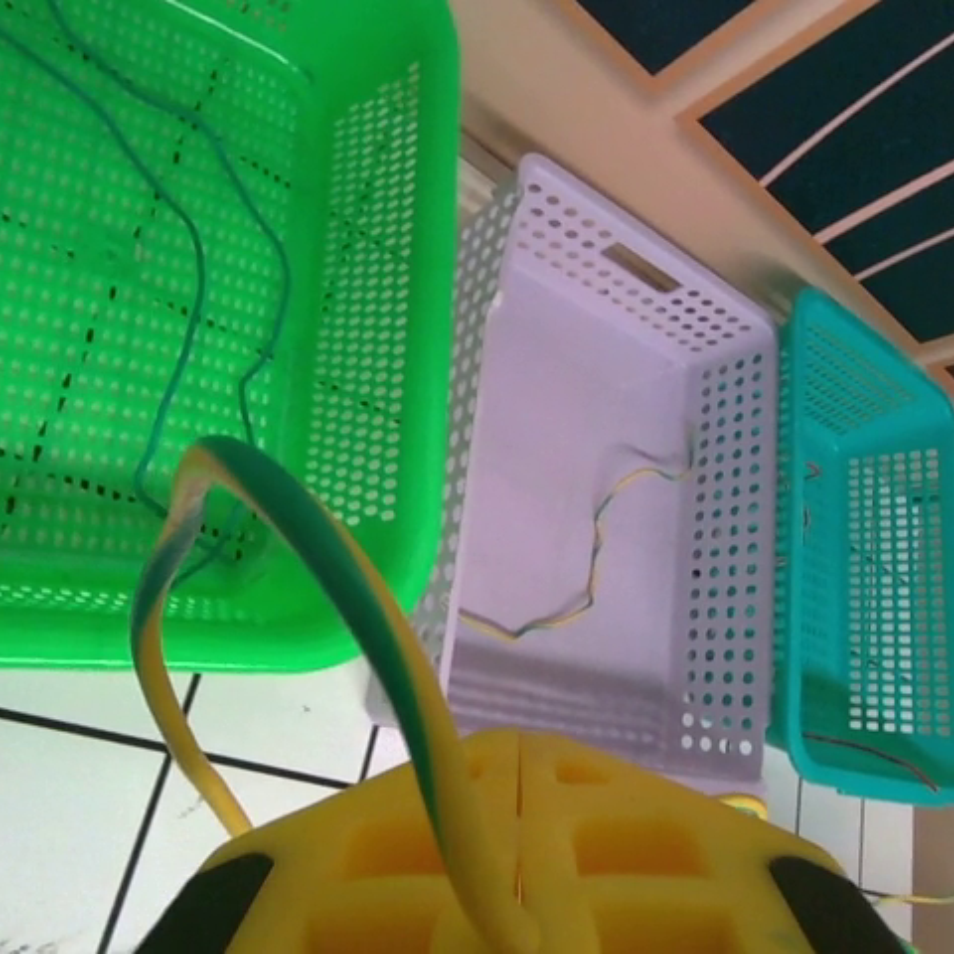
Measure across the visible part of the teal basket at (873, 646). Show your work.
Actual size ≈ 35.5 cm
Opposite edges: (871, 798), (887, 343)
Size in the image = √((887 − 871)² + (798 − 343)²) = 455 px
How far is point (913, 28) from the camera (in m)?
0.430
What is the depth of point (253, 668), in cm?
28.8
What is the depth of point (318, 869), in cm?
6.3
